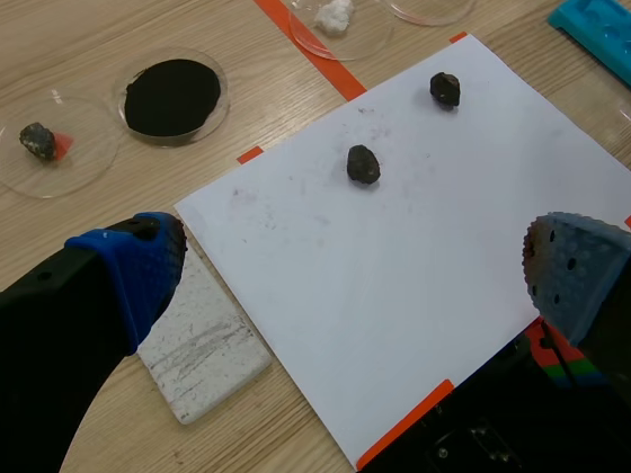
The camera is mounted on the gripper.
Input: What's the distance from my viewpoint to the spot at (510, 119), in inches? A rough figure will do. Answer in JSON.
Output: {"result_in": 14}
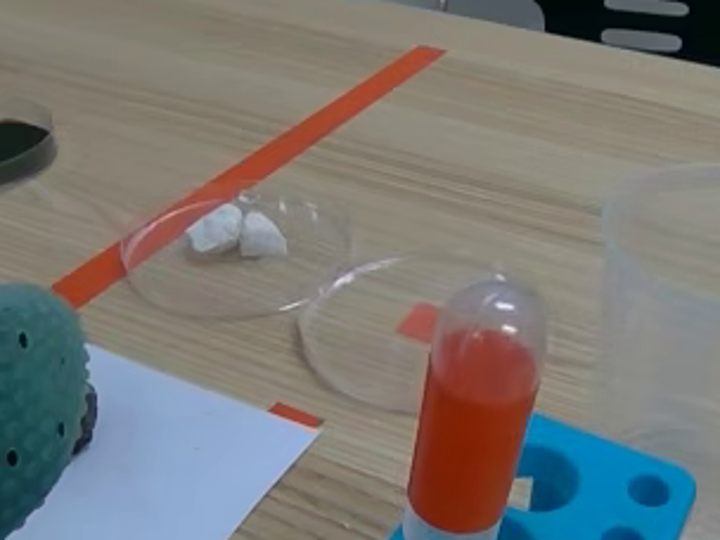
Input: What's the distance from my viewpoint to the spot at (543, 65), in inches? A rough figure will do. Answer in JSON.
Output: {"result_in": 22}
